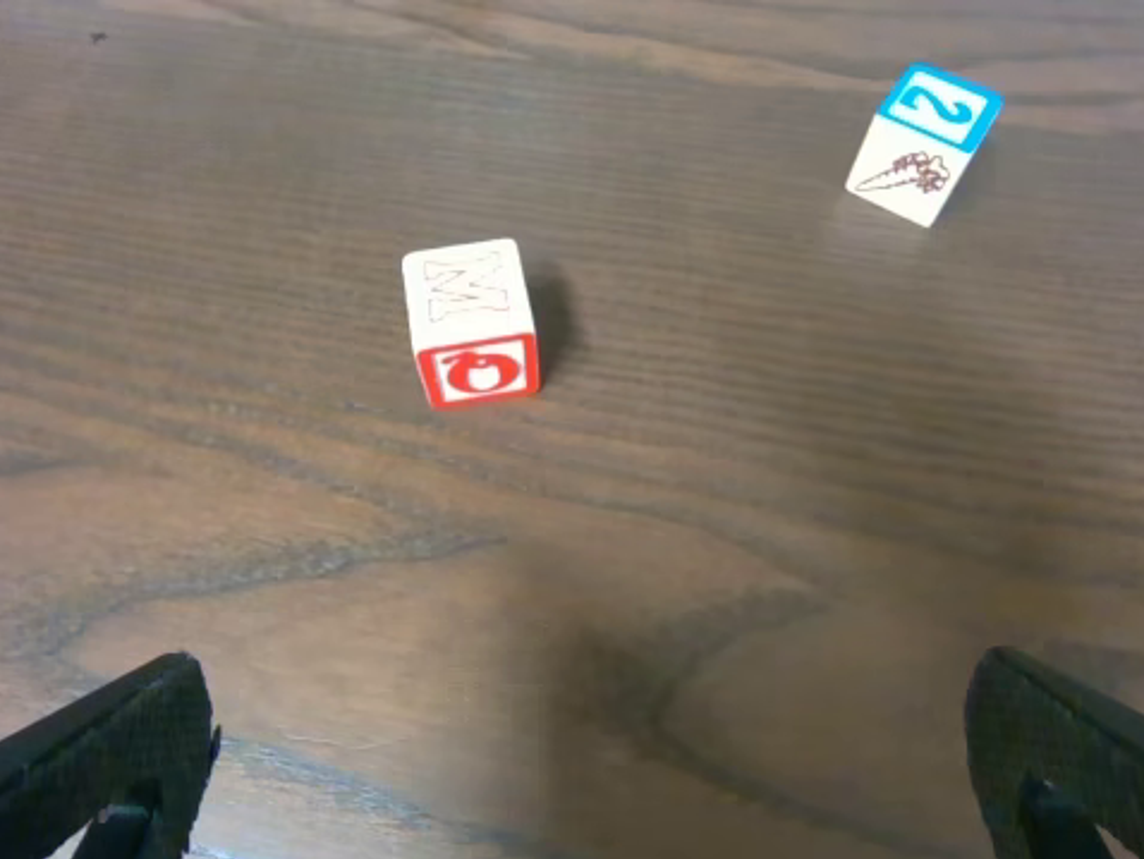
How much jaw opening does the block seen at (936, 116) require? 3.0 centimetres
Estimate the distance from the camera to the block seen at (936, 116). 22.2 centimetres
